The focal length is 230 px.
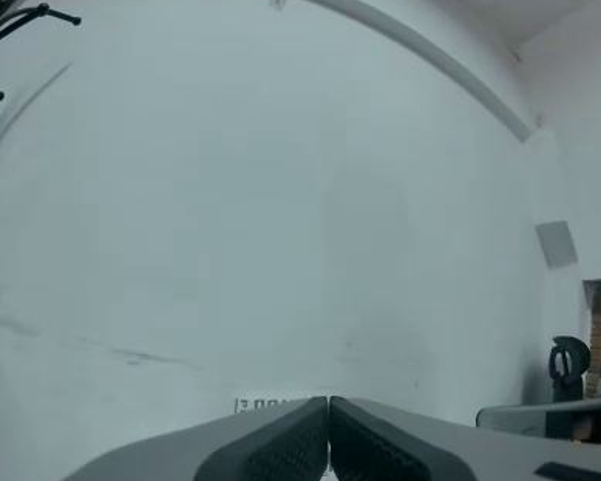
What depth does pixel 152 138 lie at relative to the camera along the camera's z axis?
421mm

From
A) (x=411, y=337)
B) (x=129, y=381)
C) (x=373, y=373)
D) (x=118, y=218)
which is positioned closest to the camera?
(x=129, y=381)

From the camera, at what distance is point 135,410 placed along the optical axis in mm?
295

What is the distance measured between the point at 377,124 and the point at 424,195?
230 millimetres

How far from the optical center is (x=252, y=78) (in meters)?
0.517

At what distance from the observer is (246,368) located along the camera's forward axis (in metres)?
0.367

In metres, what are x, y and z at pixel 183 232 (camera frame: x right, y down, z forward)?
(-0.206, -0.017, 0.398)

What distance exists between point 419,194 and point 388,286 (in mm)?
277

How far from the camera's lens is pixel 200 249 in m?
0.399

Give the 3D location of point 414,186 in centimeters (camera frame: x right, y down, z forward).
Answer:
(30.0, -15.2, 58.1)

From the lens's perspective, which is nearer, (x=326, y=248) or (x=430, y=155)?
(x=326, y=248)

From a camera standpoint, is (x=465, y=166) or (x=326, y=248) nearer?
(x=326, y=248)

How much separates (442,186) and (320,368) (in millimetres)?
603

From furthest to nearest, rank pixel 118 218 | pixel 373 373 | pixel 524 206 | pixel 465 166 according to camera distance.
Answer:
1. pixel 524 206
2. pixel 465 166
3. pixel 373 373
4. pixel 118 218

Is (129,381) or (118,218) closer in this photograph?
(129,381)

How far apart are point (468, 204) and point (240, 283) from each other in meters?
0.714

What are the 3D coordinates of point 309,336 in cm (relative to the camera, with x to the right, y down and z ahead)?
(1.5, 17.9, 41.3)

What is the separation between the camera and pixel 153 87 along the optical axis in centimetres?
44.5

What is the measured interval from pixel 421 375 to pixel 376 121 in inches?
26.40

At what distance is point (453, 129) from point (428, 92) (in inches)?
6.44

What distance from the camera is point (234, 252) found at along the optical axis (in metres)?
0.414

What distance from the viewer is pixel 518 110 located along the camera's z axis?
886 mm

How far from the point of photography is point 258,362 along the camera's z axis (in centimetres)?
37.6
